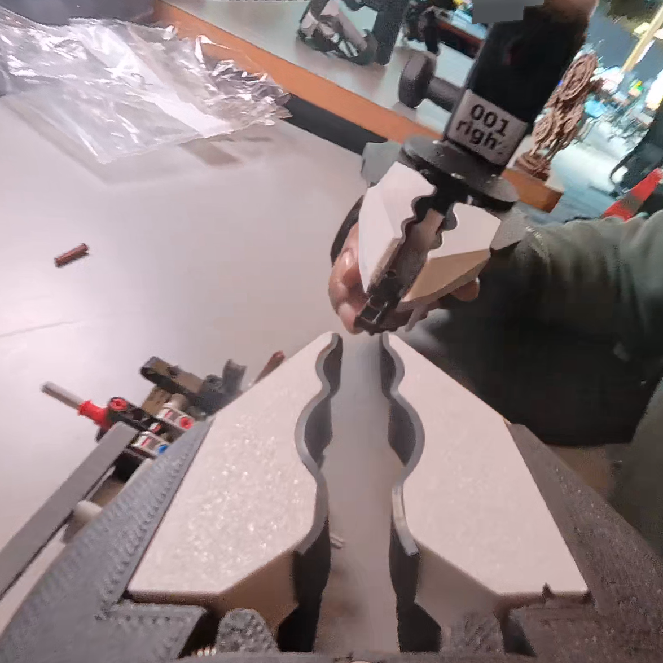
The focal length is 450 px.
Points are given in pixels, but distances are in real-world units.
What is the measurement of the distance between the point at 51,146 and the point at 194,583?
43.5 cm

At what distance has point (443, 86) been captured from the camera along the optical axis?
638 millimetres

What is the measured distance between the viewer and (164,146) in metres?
0.440

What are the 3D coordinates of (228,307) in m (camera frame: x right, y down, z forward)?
(-0.069, -0.013, 0.320)

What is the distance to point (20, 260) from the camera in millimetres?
293

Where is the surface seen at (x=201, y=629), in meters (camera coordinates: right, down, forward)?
(-0.017, 0.040, 0.058)

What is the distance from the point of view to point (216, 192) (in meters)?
0.439

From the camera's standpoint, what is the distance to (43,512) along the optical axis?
0.452 ft

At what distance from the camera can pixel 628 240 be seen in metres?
0.405

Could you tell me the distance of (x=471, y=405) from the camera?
3.85 inches

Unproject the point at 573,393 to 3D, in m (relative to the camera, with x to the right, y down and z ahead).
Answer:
(0.191, 0.050, 0.340)

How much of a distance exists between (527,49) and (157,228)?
269 mm

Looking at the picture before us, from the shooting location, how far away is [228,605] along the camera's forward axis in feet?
0.197

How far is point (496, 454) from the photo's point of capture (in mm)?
83
